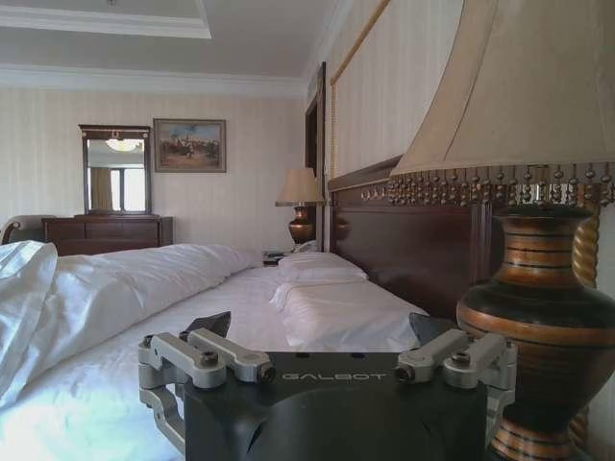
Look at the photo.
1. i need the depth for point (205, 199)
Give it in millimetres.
Point (205, 199) sits about 4328 mm away.
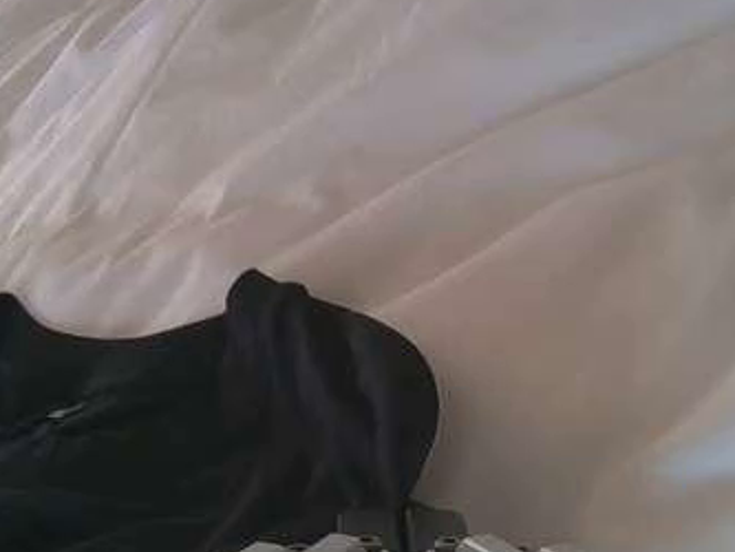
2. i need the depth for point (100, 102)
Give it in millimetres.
Point (100, 102) sits about 560 mm away.
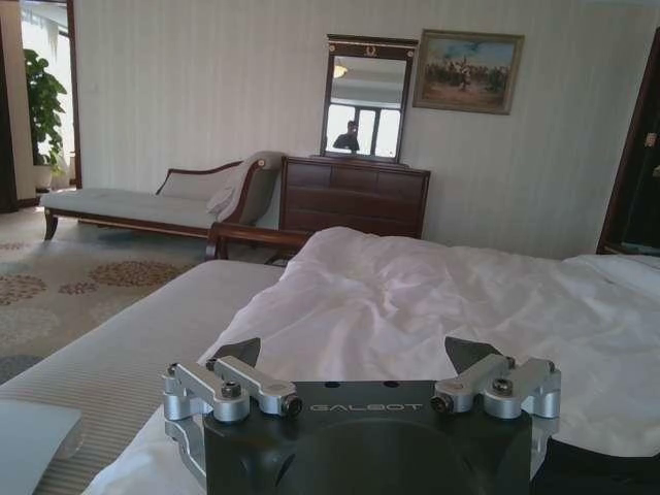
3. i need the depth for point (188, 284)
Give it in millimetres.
Point (188, 284) sits about 1441 mm away.
